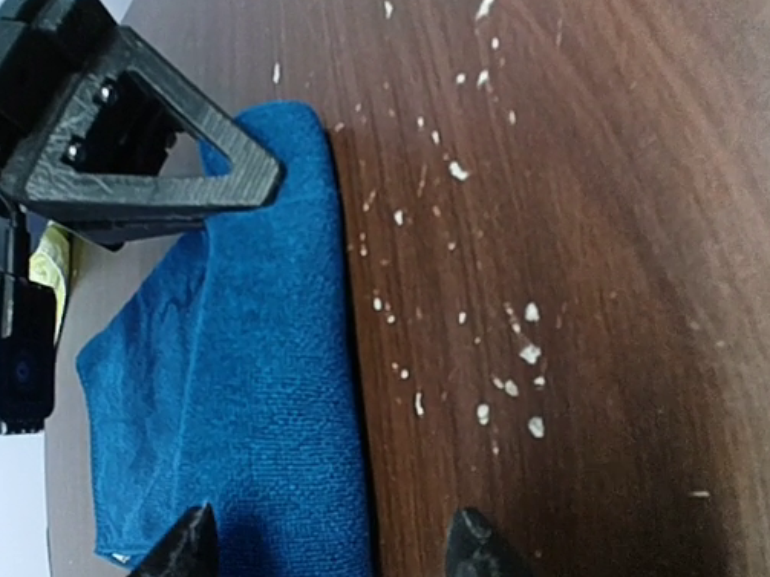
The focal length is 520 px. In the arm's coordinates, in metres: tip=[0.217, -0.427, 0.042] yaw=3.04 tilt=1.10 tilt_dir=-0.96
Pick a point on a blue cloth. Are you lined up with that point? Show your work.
Blue cloth: pixel (218, 378)
Spot straight below the gripper: (427, 518)
Offset right in the picture ≈ -0.036 m
Offset up in the picture ≈ 0.034 m
Picture right, in the arm's axes = (cos(yaw), sin(yaw)) = (cos(3.04), sin(3.04)) = (-0.995, 0.101)
Picture up, in the arm's axes = (-sin(yaw), cos(yaw)) = (-0.101, -0.995)
Move = offset right · picture right + offset up · picture up = -0.036 · (-0.995, 0.101) + 0.034 · (-0.101, -0.995) = (0.032, -0.037) m
New position = tip + move = (0.217, -0.427) + (0.032, -0.037) = (0.249, -0.464) m
Distance to move = √(0.032² + (-0.037)²) = 0.049 m
Lined up (within 0.02 m)? 0.049 ≥ 0.02, so no
